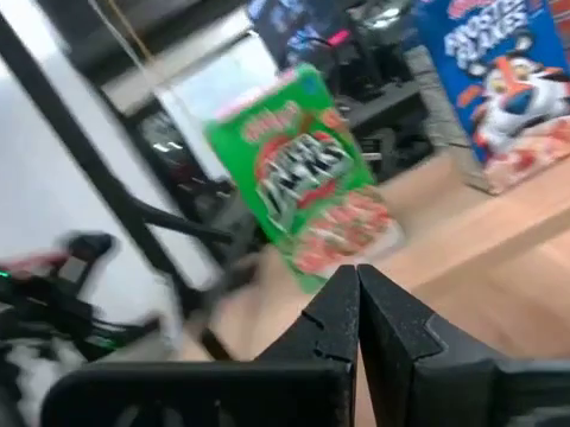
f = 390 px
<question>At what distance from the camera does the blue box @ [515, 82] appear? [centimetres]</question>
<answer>20.9 centimetres</answer>
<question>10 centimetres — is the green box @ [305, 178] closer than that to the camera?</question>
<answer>nope</answer>
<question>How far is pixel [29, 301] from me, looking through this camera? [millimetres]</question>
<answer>754 millimetres</answer>
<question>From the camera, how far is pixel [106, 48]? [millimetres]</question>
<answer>3387 millimetres</answer>
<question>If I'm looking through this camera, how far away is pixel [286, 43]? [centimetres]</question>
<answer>139.1 centimetres</answer>
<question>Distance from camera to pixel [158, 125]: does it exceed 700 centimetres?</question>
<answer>nope</answer>
